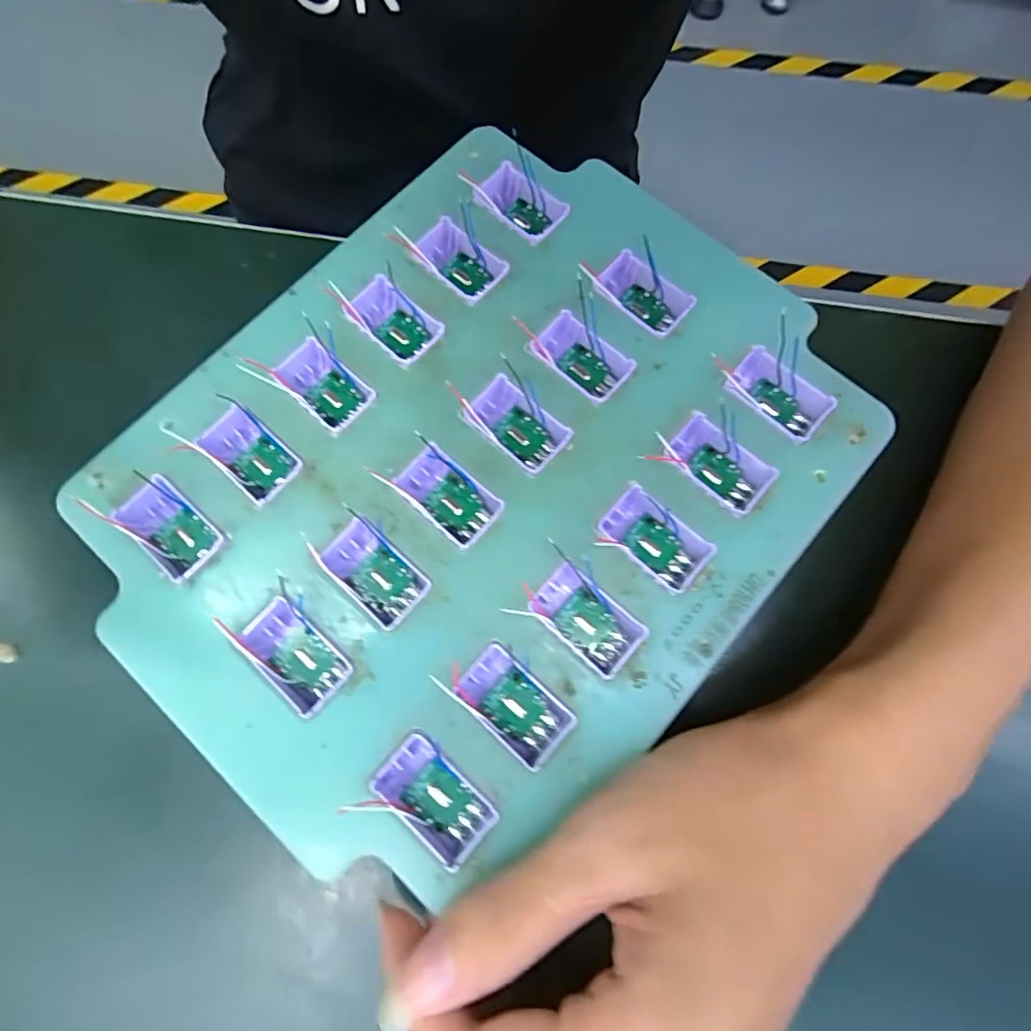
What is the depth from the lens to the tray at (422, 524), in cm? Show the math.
Edge pixels: (203, 759), (763, 273)
Real size parallel to the image plane ≈ 23.4 cm
Apparent size = √((763 - 203)² + (759 - 273)²) = 741 px
Focal length ≈ 550 px
Distance = focal length · real size / apparent size = 550 · 23.4 / 741 = 17.4 cm
